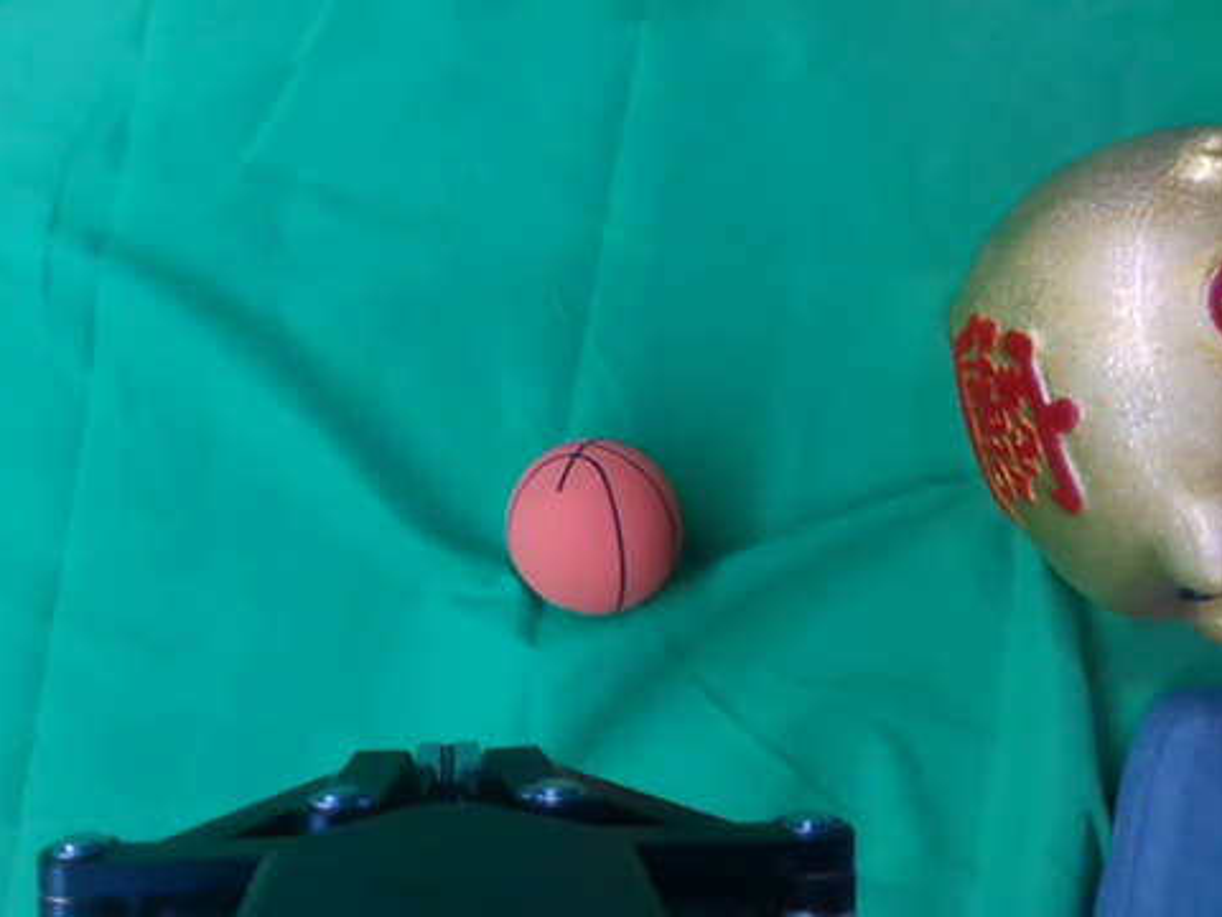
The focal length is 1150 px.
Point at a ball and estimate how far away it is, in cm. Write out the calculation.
Position in the image: (594, 513)
Edges: (507, 526), (681, 526)
Span in the image = 681 - 507 = 174 px
True span: about 5.8 cm
Depth = focal length * true span / span in the image = 1150 * 5.8 / 174 = 38.3 cm
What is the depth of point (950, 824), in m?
0.42
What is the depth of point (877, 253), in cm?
42.8
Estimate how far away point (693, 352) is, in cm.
42.7
